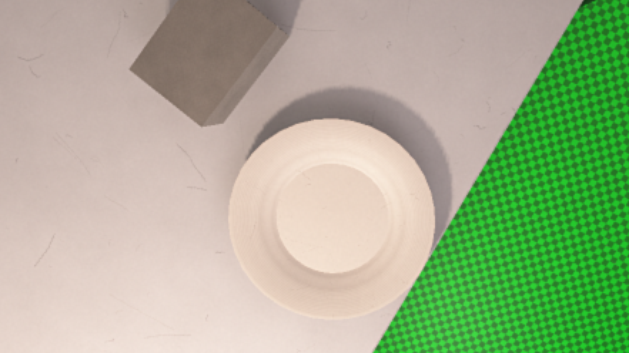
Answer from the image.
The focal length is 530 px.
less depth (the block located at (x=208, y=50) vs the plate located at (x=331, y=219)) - The block.
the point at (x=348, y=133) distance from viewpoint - 0.39 m.
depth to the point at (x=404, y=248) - 0.40 m.
